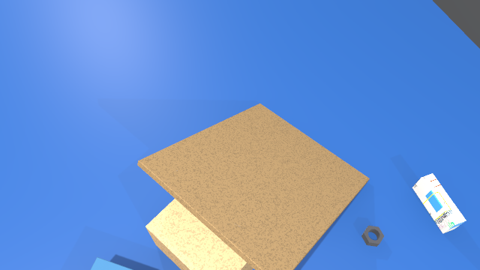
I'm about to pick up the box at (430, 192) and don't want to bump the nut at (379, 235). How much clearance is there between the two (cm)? 6
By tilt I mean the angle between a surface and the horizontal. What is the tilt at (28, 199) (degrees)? 0
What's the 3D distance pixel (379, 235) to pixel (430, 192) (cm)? 6
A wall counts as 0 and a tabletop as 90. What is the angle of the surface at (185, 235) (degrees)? 90
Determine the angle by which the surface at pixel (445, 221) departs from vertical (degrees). 0
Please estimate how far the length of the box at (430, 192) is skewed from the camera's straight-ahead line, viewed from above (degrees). 21
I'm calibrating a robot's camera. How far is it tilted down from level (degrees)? 57
